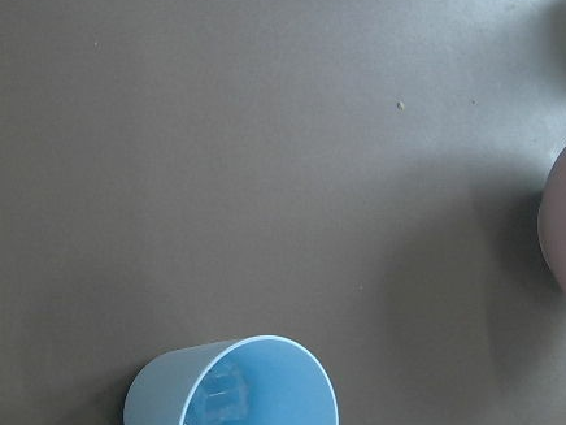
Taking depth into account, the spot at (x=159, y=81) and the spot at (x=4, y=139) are 88mm apart.
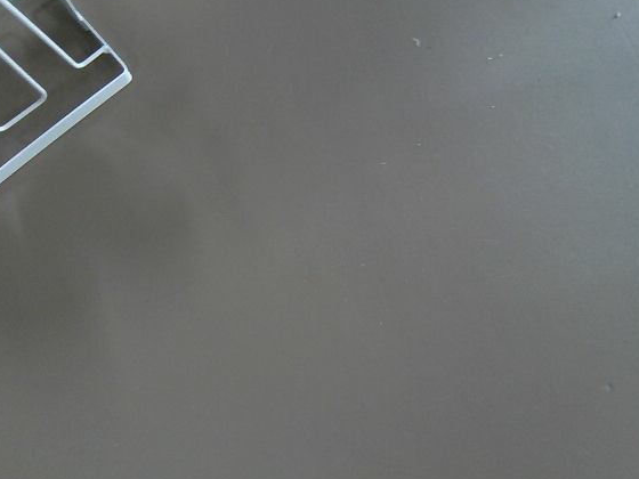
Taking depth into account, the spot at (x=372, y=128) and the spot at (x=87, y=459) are 309mm apart.
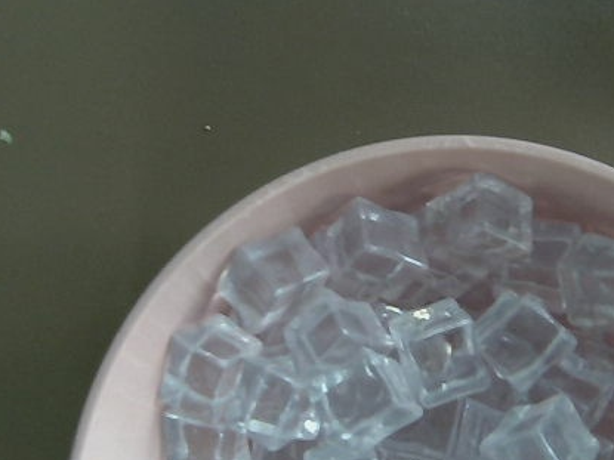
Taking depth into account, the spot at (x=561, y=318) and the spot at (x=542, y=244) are 28mm apart.
